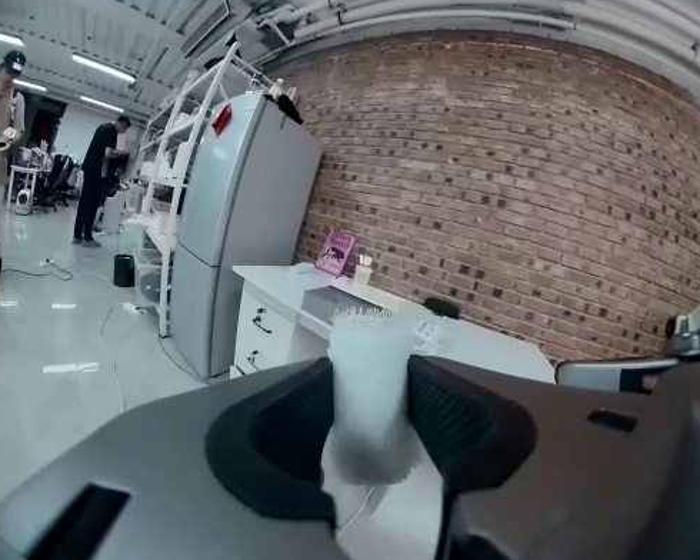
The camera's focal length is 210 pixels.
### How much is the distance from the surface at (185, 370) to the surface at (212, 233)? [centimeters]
My estimate is 84.2 cm.

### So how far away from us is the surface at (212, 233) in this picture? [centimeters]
It's 89.1 cm away.

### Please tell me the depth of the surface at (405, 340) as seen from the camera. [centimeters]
It's roughly 9.7 cm from the lens.

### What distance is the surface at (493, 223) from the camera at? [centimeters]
Roughly 85.0 cm.

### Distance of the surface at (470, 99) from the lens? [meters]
That's 0.821 m.

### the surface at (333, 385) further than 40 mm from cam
Yes

